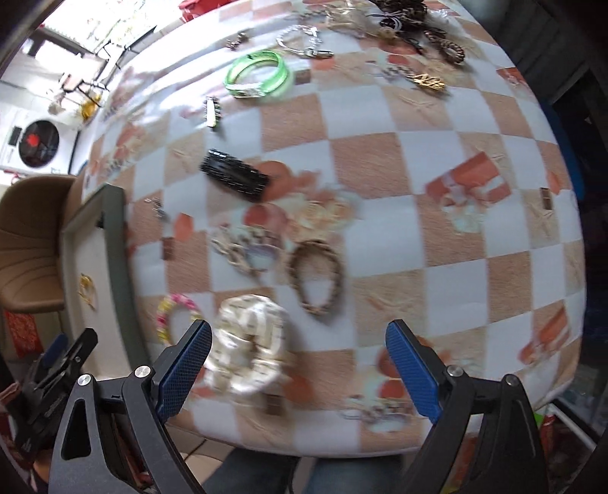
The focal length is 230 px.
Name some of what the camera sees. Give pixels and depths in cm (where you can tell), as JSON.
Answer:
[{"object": "black barrette", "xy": [236, 179], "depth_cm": 21.1}, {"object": "cream scrunchie", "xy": [247, 346], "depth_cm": 19.0}, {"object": "brown braided bracelet", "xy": [315, 277]}, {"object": "green bangle", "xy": [260, 74]}, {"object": "checkered tablecloth", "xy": [437, 160], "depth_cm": 17.5}]

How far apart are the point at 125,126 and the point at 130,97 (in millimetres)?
83

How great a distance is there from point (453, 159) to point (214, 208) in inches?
9.54

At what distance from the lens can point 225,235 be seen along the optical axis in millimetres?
220

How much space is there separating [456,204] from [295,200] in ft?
0.488

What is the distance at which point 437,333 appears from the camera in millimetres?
174

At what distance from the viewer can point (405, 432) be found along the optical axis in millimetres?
169

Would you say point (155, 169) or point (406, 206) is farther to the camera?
point (155, 169)

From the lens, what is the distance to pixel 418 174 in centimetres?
18.0

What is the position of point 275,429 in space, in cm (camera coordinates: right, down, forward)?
(-2.4, 18.1, 20.2)

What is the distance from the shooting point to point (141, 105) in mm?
266

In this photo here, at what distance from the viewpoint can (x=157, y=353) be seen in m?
0.244

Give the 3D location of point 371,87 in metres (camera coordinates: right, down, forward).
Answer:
(0.076, -0.179, 0.187)

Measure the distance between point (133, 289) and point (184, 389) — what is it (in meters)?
0.251

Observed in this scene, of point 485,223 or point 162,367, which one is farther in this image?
point 485,223

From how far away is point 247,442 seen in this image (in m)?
0.209

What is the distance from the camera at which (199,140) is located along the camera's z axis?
232 mm
